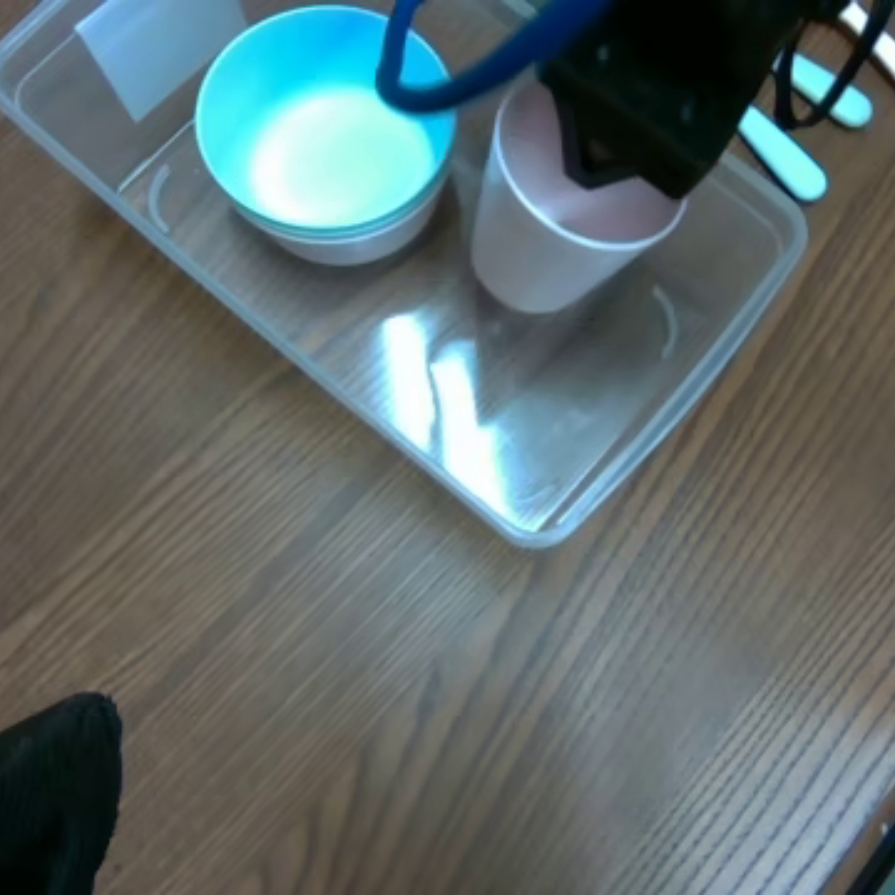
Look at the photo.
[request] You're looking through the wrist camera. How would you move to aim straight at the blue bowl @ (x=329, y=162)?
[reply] Left by 9.8 centimetres, up by 2.2 centimetres
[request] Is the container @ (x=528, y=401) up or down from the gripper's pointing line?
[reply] Down
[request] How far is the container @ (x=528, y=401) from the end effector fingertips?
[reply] Approximately 32.1 centimetres
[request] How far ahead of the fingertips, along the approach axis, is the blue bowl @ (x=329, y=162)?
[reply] Approximately 37.0 centimetres
